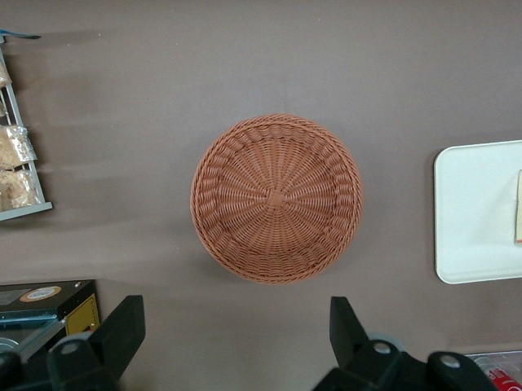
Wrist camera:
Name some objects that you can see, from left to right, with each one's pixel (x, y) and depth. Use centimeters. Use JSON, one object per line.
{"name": "clear plastic food package", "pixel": [16, 149], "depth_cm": 53.8}
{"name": "clear plastic food package", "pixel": [17, 188], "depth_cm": 54.8}
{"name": "black box", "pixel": [33, 317], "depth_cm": 50.0}
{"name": "brown wicker basket", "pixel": [276, 198], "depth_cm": 57.7}
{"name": "white plastic tray", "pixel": [476, 186], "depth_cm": 58.9}

